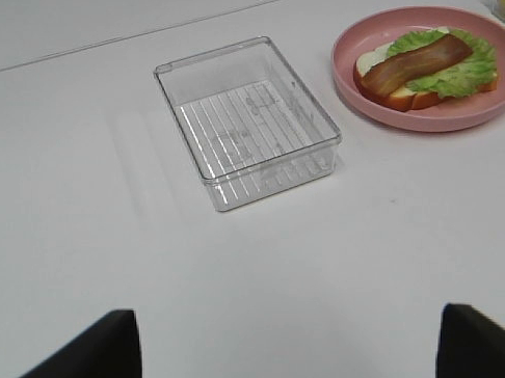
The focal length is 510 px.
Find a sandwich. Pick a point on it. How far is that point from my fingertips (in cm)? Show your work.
Where the fingertips would meet: at (286, 342), depth ≈ 12.1 cm
Sandwich: at (430, 66), depth ≈ 54.6 cm
Forward = object depth − fingertip depth = 54.6 − 12.1 = 42.5 cm
Right of the fingertips ≈ 15.2 cm
Down from the fingertips ≈ -18.1 cm
Straight-line distance = √(forward² + right² + down²) = √(42.5² + 15.2² + (-18.1)²) = 48.6 cm
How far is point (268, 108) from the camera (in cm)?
56.7
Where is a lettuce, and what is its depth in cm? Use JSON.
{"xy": [460, 80], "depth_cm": 53.9}
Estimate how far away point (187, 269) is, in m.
0.432
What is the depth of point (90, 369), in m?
0.092
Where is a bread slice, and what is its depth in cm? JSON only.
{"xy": [403, 100], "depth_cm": 53.3}
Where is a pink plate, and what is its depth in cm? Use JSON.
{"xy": [379, 28], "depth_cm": 62.9}
